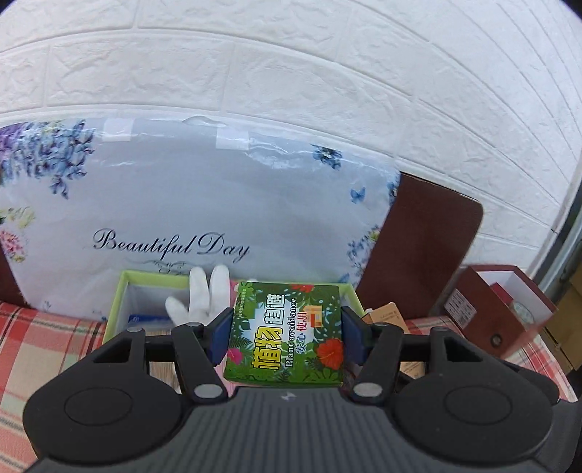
When pixel 92,161 and pixel 271,362 are compared by distance to the camera, the closer is pixel 271,362.
Measured point to point, pixel 271,362 and pixel 92,161 are 9.0 inches apart.
Straight-line distance, pixel 168,95 to pixel 135,240: 5.8 inches.
The distance from the camera to pixel 168,95 is 7.9 inches.
The distance separating pixel 333,163 and pixel 265,300 is roughly 6.6 inches.
Looking through the camera, pixel 333,163 is about 10.1 inches away.
Comparing pixel 265,300 and pixel 135,240, the smaller distance from the camera belongs to pixel 265,300.
